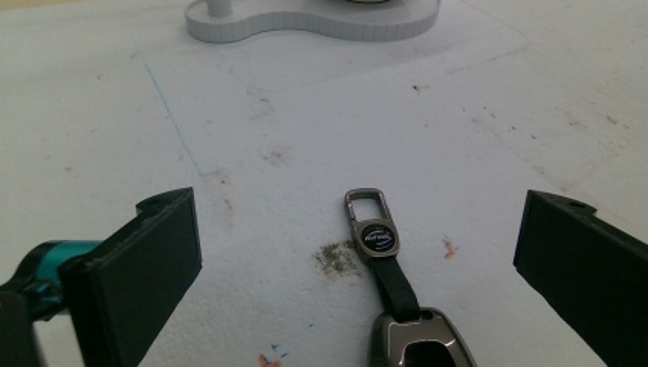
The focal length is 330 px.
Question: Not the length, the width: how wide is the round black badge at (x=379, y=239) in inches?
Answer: 0.6

